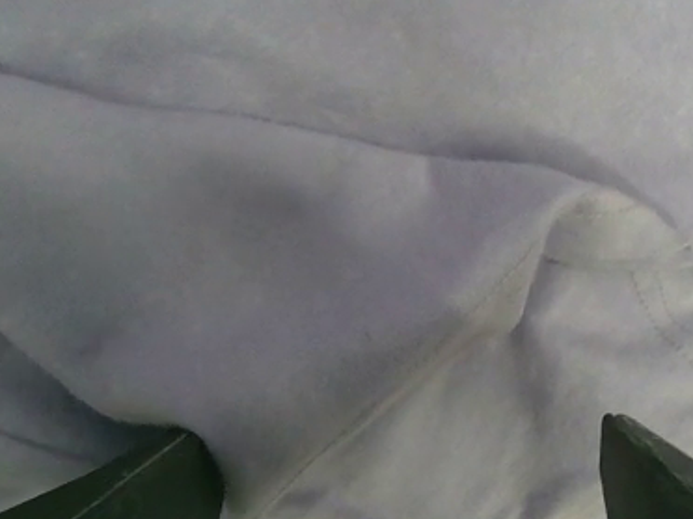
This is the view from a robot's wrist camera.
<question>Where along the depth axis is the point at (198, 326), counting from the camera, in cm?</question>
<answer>14.3cm.</answer>
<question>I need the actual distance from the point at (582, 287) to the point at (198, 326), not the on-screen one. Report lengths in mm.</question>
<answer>96mm.</answer>
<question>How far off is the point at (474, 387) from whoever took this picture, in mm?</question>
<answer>180mm.</answer>
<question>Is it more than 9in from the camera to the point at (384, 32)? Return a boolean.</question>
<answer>False</answer>
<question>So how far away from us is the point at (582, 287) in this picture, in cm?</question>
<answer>18.0cm.</answer>
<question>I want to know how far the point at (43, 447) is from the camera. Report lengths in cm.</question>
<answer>15.3cm.</answer>
